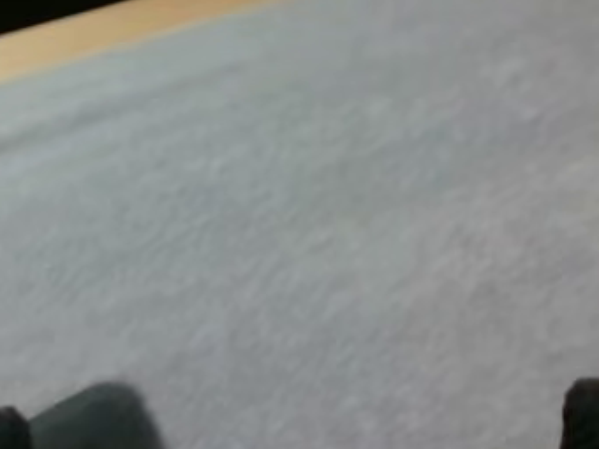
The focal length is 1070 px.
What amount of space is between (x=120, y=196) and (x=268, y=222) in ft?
0.262

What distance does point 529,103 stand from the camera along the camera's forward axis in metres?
0.563

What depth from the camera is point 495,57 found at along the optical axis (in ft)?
1.964

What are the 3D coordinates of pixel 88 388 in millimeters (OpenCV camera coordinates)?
(-86, 67, 435)

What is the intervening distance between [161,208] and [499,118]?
0.589 ft

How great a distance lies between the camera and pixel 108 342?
45.5cm

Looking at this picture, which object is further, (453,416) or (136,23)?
(136,23)

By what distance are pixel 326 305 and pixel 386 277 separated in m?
0.031

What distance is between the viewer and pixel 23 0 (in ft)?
2.778

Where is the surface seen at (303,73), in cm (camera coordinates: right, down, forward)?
(0.3, -8.6, 60.5)

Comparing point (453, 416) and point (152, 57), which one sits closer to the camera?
point (453, 416)

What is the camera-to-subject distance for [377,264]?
1.572ft

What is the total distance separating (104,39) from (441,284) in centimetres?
29.6

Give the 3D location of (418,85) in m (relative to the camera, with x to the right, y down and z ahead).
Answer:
(0.064, -0.076, 0.585)

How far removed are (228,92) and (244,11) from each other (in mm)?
90

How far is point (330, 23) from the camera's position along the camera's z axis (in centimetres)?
64.4

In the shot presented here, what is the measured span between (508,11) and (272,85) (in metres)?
0.149

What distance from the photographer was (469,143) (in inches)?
21.34

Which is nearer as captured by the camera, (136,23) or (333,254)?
(333,254)

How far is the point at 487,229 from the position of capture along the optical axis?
0.491 m

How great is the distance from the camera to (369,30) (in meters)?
0.632
